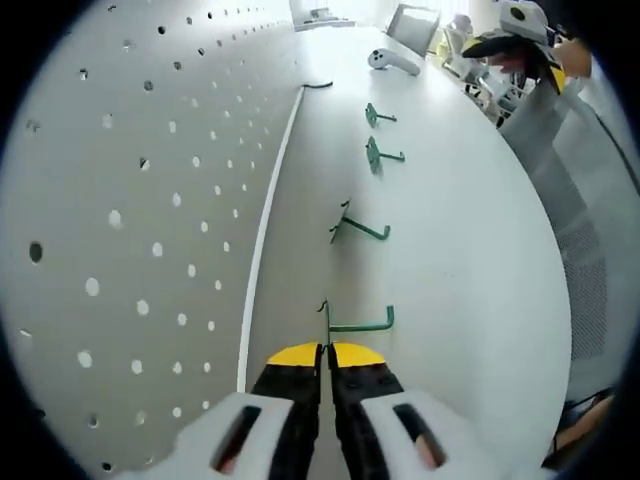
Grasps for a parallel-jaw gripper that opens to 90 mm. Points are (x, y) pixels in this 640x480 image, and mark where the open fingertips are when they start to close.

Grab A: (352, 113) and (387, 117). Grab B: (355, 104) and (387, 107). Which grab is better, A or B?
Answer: A

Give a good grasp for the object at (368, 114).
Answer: [[359, 118], [381, 117]]

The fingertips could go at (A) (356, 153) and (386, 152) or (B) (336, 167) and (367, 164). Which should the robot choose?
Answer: A

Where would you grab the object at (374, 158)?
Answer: [[357, 156], [386, 155]]

